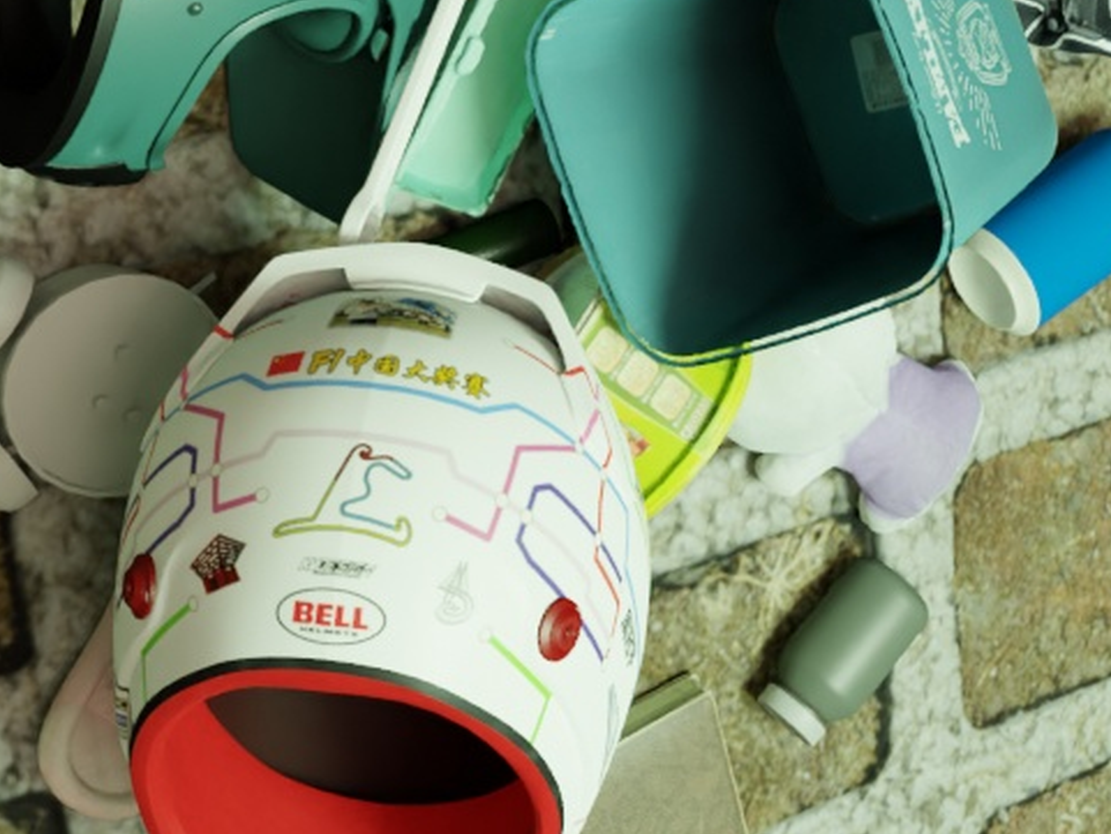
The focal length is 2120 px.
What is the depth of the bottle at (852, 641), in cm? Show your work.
Edge pixels: (904, 578), (782, 723)
Actual size ≈ 11.4 cm
Apparent size = √((904 − 782)² + (723 − 578)²) = 189 px
Depth = focal length × actual size / apparent size = 2120 × 11.4 / 189 = 127.9 cm
